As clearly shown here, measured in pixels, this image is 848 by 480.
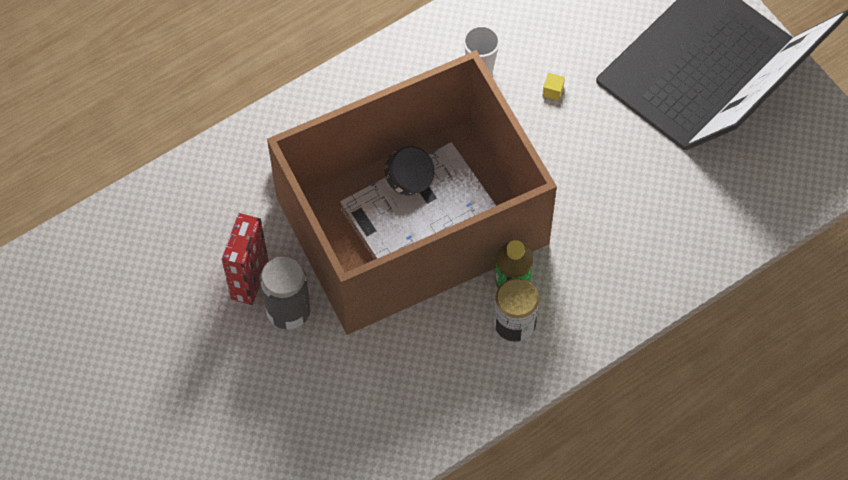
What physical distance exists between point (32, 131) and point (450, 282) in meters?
1.34

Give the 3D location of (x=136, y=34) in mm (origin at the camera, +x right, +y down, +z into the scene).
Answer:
(-666, -476, 4229)

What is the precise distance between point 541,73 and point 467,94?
205mm

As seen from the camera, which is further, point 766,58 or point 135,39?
point 135,39

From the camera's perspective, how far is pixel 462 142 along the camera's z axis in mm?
3348

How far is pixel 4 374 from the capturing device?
10.343ft

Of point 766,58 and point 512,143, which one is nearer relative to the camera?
point 512,143

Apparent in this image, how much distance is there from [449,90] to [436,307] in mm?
385

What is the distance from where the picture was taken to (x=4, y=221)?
13.176ft

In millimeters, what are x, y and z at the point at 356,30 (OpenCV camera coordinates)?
(-157, -486, 4232)

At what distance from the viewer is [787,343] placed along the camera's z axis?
3.88 metres

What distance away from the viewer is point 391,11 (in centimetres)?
425.4

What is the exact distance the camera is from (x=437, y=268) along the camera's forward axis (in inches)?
122.83

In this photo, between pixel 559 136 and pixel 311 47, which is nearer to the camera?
pixel 559 136

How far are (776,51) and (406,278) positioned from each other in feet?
2.86

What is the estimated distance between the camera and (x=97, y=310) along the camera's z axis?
10.516 ft

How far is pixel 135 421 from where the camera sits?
10.215ft
